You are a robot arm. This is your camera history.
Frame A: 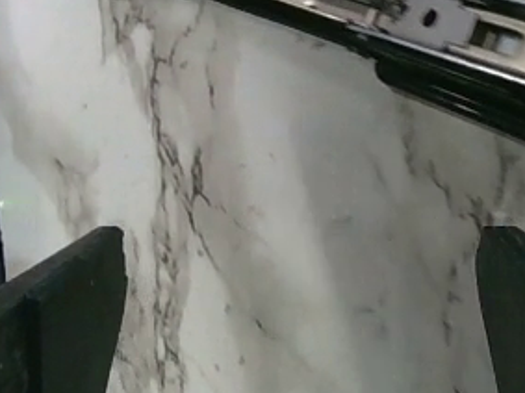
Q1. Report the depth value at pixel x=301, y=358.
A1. Maybe 19.4 centimetres.

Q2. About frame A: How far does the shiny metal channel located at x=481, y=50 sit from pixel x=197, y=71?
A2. The distance is about 10.7 centimetres.

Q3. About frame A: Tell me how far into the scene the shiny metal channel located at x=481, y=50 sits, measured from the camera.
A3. Roughly 13.9 centimetres from the viewpoint.

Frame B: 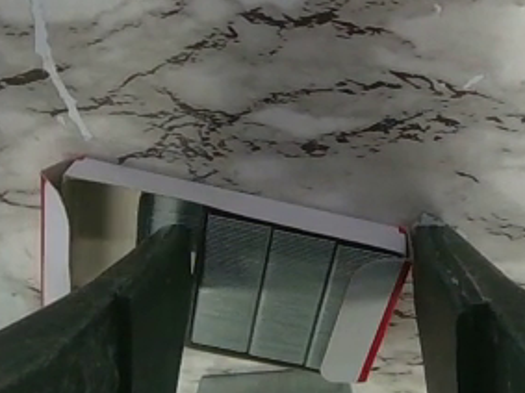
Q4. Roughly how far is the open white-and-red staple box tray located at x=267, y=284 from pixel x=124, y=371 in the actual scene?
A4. It's about 5.2 centimetres.

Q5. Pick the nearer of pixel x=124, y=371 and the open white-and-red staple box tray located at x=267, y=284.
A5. Pixel x=124, y=371 is closer.

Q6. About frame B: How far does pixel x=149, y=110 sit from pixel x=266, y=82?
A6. Approximately 2.4 centimetres.

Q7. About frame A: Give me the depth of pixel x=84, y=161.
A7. Estimated at 25.7 centimetres.

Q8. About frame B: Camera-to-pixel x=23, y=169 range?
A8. About 15.3 centimetres from the camera.

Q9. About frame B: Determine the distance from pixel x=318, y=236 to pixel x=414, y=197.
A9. roughly 2.1 centimetres

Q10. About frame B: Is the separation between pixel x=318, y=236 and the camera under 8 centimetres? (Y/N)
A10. N.

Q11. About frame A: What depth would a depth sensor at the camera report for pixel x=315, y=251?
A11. Depth: 19.3 centimetres.

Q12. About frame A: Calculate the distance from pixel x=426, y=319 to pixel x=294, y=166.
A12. I get 5.5 centimetres.

